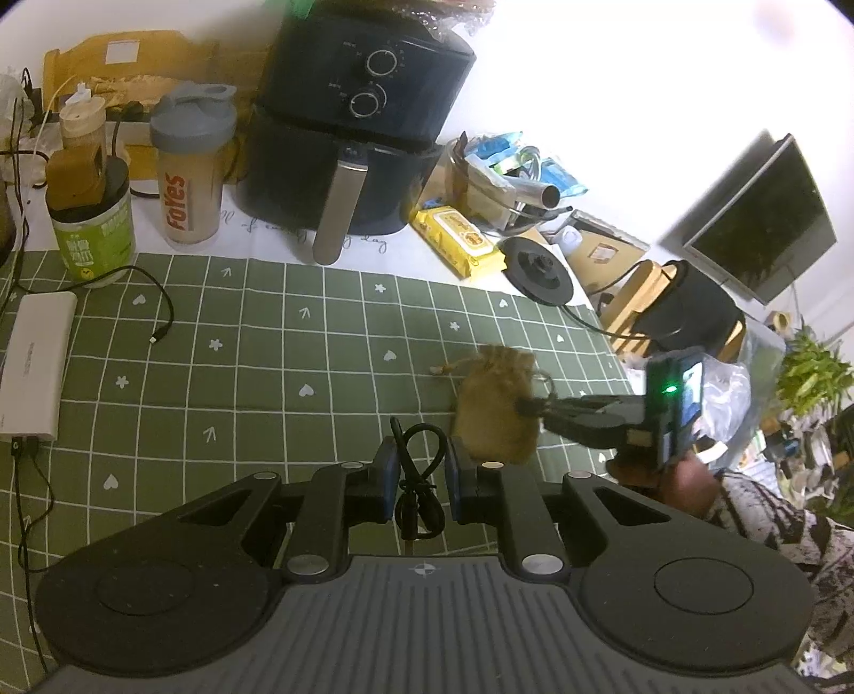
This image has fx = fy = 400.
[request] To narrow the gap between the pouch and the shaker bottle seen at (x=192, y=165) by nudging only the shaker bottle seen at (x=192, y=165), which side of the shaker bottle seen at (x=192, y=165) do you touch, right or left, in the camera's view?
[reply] Left
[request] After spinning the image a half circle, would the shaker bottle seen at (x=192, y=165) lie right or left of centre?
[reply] Right
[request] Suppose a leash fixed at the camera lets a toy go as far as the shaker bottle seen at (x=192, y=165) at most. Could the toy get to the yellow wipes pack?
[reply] No
